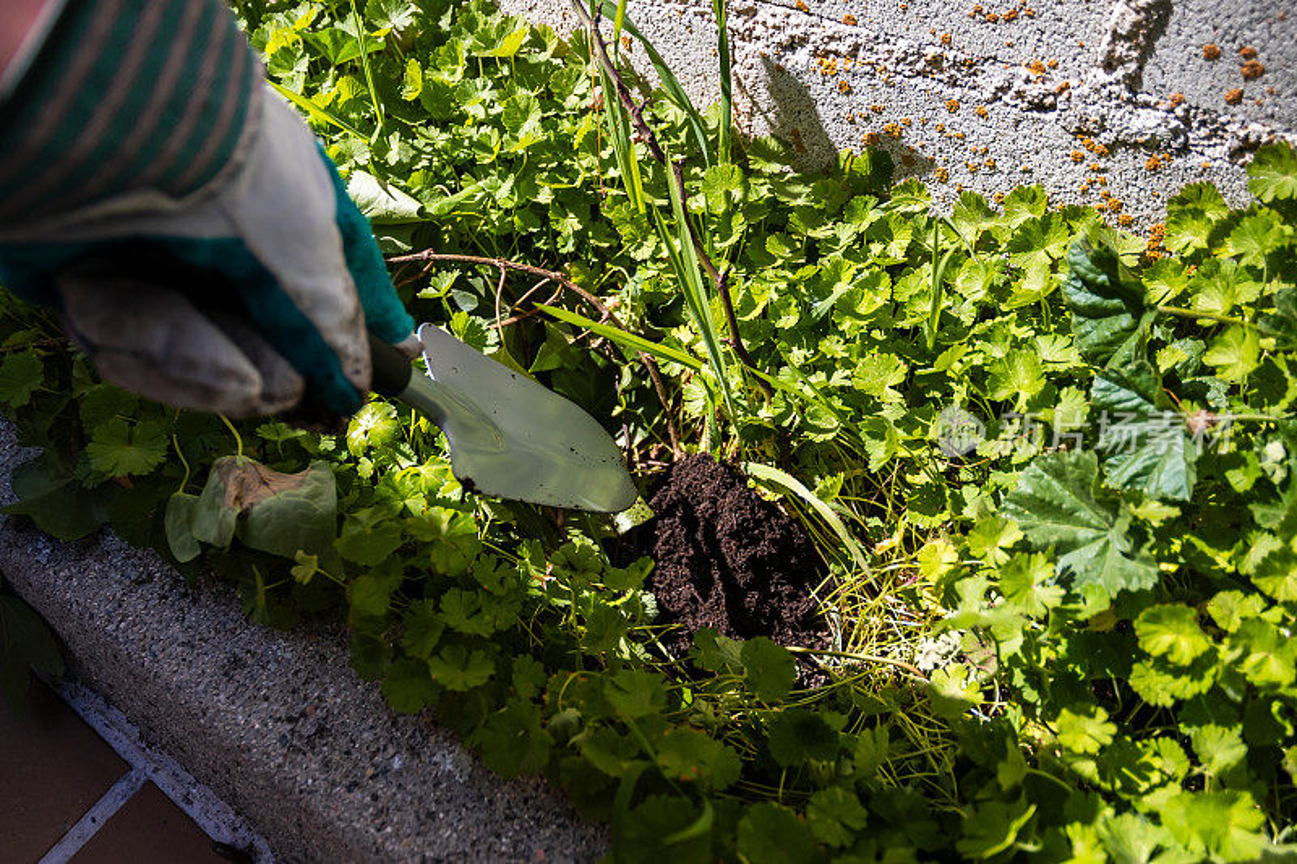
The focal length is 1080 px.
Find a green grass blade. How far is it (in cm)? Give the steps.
Position in the image: (693, 287)
Edge pixels: (667, 171), (735, 417)
Size in pixels = √((735 − 667)² + (417 − 171)²) = 255 px
Physical size ≈ 15.0 cm
Depth = focal length × physical size ÷ size in pixels = 1080 × 15.0 ÷ 255 = 63.5 cm
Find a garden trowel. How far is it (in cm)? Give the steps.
Position in the image: (506, 428)
Edge pixels: (370, 341), (633, 503)
Size in pixels = √((633 − 370)² + (503 − 341)²) = 309 px
Physical size ≈ 19.5 cm
Depth = focal length × physical size ÷ size in pixels = 1080 × 19.5 ÷ 309 = 68.2 cm
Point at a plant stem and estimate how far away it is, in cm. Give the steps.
Position in the image: (566, 286)
Edge pixels: (398, 256), (673, 415)
Size in pixels = √((673 − 398)² + (415 − 256)²) = 318 px
Physical size ≈ 22.1 cm
Depth = focal length × physical size ÷ size in pixels = 1080 × 22.1 ÷ 318 = 75.1 cm
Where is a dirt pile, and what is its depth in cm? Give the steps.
Position in the image: (728, 560)
Edge pixels: (659, 483), (804, 644)
Size in pixels = √((804 − 659)² + (644 − 483)²) = 217 px
Physical size ≈ 14.2 cm
Depth = focal length × physical size ÷ size in pixels = 1080 × 14.2 ÷ 217 = 70.7 cm
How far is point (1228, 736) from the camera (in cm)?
53.4
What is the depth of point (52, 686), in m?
0.779
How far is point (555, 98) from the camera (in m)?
0.816
